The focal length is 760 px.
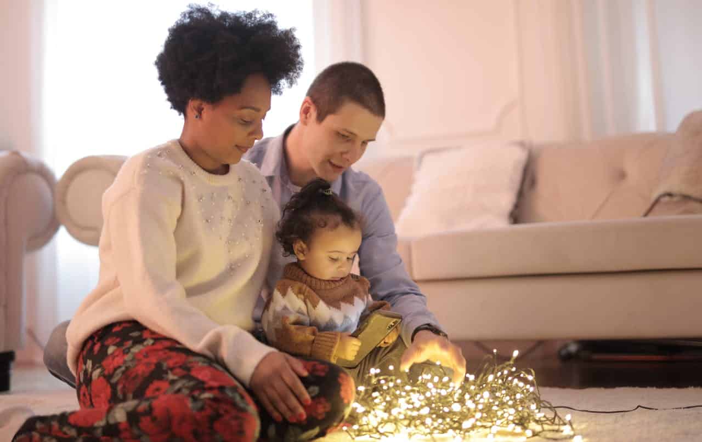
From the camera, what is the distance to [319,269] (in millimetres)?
1383

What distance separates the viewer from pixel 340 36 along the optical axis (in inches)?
155

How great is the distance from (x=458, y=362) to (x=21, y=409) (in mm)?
843

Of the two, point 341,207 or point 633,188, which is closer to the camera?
point 341,207

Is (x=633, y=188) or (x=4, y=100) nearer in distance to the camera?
(x=633, y=188)

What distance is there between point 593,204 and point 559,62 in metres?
1.04

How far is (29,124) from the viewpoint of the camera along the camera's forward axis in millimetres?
3832

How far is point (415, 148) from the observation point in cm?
379

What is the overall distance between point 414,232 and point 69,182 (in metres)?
1.19

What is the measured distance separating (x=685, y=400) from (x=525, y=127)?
2125 mm

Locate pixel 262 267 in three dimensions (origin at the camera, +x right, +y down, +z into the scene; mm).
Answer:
(-160, 84, 1373)

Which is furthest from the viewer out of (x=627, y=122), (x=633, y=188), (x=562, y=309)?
(x=627, y=122)

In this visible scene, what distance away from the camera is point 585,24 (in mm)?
3521

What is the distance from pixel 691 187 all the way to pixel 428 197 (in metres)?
0.91

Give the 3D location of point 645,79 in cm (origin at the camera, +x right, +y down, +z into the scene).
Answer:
(134, -64, 345)

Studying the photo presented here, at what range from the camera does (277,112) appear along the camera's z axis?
389 cm

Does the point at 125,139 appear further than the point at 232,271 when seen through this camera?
Yes

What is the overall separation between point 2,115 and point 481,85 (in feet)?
7.81

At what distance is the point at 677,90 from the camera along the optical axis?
3414 mm

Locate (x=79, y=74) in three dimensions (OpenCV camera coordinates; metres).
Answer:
(-1.41, -0.76, 3.96)

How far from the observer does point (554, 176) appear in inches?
112

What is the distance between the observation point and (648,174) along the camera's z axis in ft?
8.91

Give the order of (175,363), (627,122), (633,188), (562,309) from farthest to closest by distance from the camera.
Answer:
1. (627,122)
2. (633,188)
3. (562,309)
4. (175,363)
